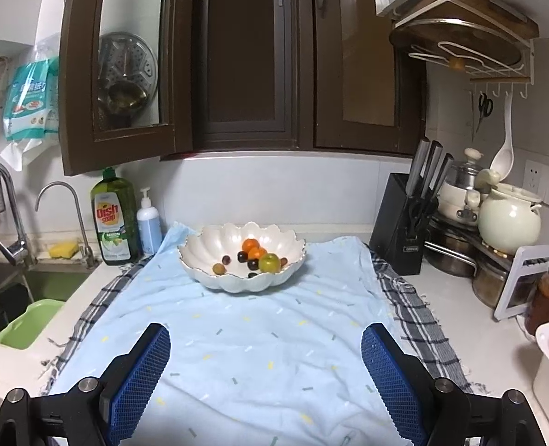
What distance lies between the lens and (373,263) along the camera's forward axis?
2.252 ft

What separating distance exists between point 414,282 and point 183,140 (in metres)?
0.664

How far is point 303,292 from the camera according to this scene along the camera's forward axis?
1.851 ft

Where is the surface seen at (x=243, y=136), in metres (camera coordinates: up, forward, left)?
(0.264, 0.839, 0.094)

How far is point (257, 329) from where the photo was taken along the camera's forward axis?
1.496 feet

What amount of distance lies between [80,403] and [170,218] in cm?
74.0

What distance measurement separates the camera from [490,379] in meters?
0.306

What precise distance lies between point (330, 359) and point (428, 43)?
2.343 feet

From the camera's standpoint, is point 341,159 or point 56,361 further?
point 341,159

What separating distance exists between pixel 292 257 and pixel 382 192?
333 millimetres

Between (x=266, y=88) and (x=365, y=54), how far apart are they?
12.47 inches

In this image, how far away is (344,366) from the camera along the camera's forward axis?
371mm

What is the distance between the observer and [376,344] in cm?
9.5

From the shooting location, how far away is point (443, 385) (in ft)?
0.215

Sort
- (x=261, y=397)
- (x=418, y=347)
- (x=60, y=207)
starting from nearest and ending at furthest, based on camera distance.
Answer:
(x=261, y=397)
(x=418, y=347)
(x=60, y=207)

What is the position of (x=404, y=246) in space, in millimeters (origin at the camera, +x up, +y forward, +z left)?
(-50, 617, -304)

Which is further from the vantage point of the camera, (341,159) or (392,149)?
(392,149)

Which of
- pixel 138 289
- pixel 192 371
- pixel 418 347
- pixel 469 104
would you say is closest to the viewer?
pixel 192 371

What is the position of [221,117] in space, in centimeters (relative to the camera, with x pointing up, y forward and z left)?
(32.5, 81.7, 15.7)

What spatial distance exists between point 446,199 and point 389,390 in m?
0.687

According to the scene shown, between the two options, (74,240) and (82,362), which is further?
(74,240)

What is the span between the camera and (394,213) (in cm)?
62.0

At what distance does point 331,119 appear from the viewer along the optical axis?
75.4cm
